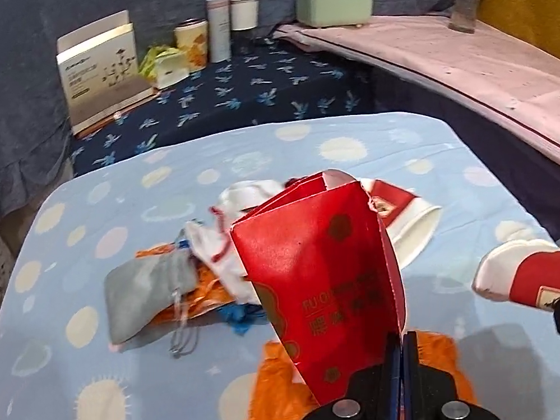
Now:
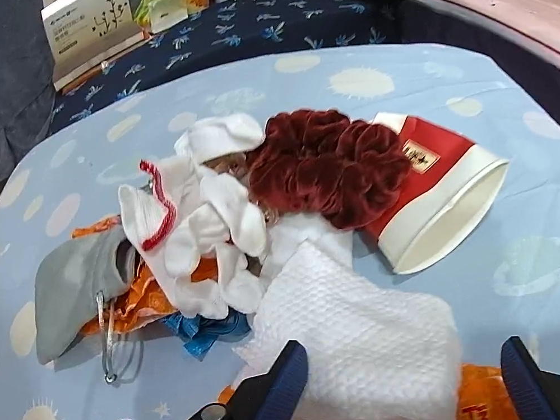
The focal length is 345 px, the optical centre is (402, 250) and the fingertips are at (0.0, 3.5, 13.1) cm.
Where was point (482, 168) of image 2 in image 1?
[419, 213]
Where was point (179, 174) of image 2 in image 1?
[230, 216]
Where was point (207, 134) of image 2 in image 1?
[247, 191]
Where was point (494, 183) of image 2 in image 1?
[430, 222]
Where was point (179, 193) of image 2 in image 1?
[231, 228]
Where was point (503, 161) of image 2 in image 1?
[434, 207]
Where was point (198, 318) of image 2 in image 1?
[246, 305]
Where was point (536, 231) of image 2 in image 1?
[466, 253]
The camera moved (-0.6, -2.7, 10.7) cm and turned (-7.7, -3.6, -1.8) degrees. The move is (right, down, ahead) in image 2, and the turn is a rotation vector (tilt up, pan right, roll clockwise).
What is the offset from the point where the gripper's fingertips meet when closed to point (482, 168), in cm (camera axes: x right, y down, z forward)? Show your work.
In image 1: (419, 213)
Lens distortion: too large to triangulate
Depth by eye ~ 17.6 cm
Right of the camera ~ 4.3 cm
Down from the camera ~ -4.4 cm
Offset = (right, down, depth) - fingertips = (4.3, -4.4, 17.6) - (0.0, 3.5, 13.1) = (4.3, -7.9, 4.5) cm
Would closing now pinch that exact spot? no
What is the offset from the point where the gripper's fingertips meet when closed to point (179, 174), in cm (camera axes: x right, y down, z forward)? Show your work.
In image 1: (230, 216)
Lens distortion: too large to triangulate
Depth by eye ~ 14.3 cm
Right of the camera ~ -11.1 cm
Down from the camera ~ -3.8 cm
Offset = (right, down, depth) - fingertips = (-11.1, -3.8, 14.3) - (0.0, 3.5, 13.1) = (-11.1, -7.3, 1.2) cm
Would closing now pinch that exact spot? no
